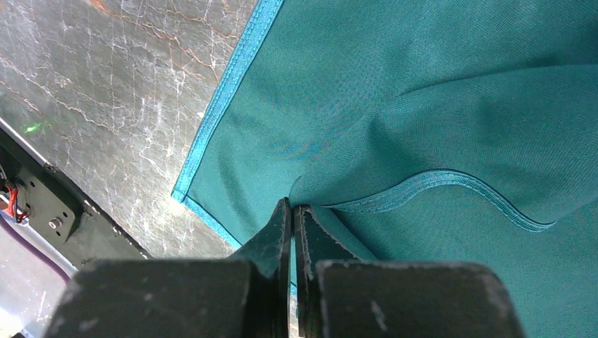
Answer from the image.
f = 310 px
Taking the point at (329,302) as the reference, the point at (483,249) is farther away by 0.119m.
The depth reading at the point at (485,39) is 0.114m.
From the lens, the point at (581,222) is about 0.129m away.
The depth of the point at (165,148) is 0.206m.
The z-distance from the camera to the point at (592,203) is 0.125m.
